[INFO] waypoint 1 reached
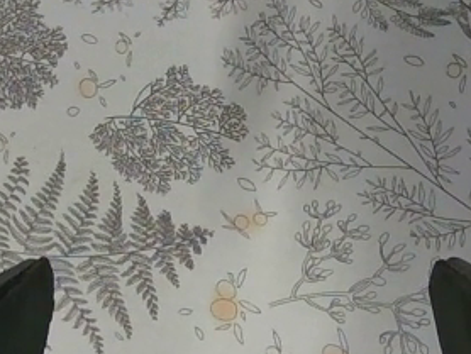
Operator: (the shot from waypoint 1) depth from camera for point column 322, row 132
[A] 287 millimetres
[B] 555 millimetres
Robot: [A] 287 millimetres
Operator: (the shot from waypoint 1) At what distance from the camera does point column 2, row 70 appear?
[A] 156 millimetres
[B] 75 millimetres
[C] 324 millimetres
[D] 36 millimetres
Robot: [C] 324 millimetres
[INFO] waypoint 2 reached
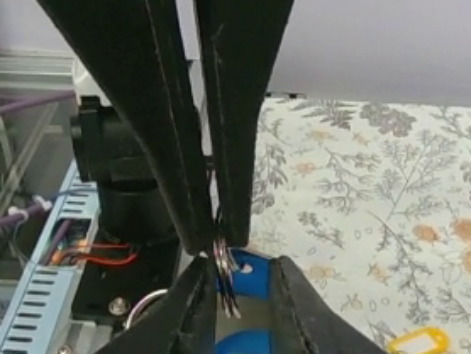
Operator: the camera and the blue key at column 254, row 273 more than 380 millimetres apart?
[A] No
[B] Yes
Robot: [A] No
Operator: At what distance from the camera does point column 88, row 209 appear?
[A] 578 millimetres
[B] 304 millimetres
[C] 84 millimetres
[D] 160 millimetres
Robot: [A] 578 millimetres
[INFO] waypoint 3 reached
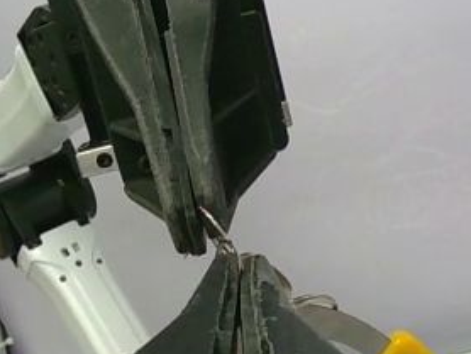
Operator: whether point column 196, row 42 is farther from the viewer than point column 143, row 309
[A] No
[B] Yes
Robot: [A] No
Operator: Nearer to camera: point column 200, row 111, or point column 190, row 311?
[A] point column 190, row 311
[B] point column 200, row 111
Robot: [A] point column 190, row 311
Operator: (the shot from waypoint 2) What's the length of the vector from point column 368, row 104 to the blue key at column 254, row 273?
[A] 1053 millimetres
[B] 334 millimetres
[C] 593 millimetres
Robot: [C] 593 millimetres
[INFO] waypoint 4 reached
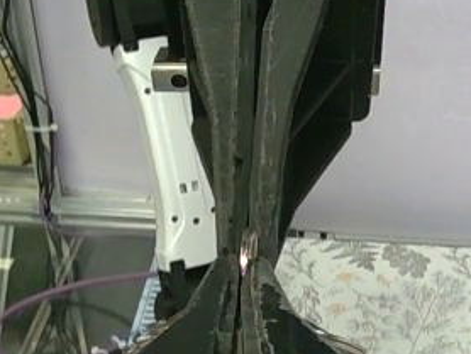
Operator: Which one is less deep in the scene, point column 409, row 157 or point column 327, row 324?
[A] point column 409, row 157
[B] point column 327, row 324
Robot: [B] point column 327, row 324
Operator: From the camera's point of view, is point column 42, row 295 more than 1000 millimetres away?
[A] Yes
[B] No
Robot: [B] No
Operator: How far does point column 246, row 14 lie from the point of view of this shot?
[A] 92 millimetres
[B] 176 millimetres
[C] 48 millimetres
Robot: [B] 176 millimetres
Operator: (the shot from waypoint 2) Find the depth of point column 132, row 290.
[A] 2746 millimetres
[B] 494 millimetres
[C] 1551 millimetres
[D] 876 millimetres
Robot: [B] 494 millimetres
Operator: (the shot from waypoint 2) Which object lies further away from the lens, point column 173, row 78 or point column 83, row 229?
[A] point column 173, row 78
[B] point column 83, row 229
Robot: [B] point column 83, row 229
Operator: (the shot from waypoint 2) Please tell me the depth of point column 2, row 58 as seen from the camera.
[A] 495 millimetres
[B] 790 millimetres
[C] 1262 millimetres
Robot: [B] 790 millimetres
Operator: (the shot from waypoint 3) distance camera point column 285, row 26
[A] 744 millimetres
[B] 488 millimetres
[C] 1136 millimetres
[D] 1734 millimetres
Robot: [A] 744 millimetres
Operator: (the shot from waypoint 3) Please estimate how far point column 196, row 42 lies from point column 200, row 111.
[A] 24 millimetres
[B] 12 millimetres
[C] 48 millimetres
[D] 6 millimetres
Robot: [A] 24 millimetres
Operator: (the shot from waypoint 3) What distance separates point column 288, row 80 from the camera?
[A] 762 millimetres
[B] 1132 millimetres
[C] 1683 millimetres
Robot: [A] 762 millimetres
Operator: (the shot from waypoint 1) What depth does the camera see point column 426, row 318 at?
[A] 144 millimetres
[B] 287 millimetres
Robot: [B] 287 millimetres
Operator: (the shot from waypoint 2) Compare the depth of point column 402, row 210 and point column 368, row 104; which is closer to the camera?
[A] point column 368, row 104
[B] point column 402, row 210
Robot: [B] point column 402, row 210
